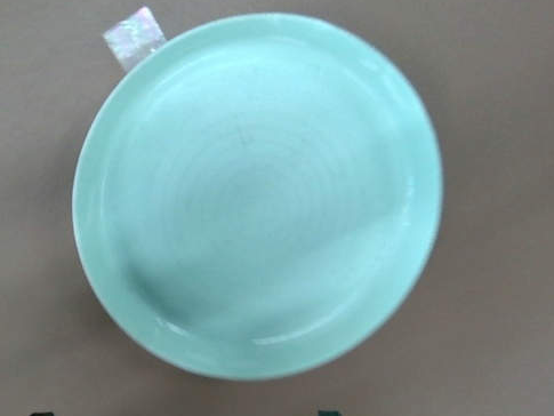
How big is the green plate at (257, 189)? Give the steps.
Real size ≈ 18.6 cm
Edges: (73, 196), (441, 196)
Size in the image = 441 - 73 = 368 px
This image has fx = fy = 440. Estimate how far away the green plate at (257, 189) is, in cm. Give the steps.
Distance = focal length · real size / size in the image = 440 · 18.6 / 368 = 22.2 cm
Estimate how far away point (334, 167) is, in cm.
23.3
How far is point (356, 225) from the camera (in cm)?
24.4
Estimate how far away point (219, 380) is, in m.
0.267
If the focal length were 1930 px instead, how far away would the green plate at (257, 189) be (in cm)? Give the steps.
Distance = focal length · real size / size in the image = 1930 · 18.6 / 368 = 97.5 cm
